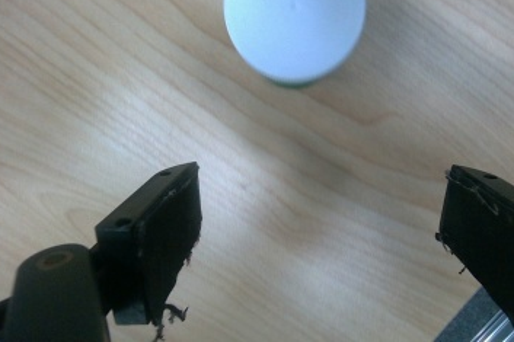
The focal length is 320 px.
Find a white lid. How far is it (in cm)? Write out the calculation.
Position in the image: (293, 29)
Opposite edges: (232, 38), (358, 38)
Apparent size = 358 - 232 = 126 px
Real size: about 3.9 cm
Distance = focal length * real size / apparent size = 320 * 3.9 / 126 = 9.9 cm
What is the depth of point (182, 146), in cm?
14.9
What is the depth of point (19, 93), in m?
0.144
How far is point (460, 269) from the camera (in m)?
0.162
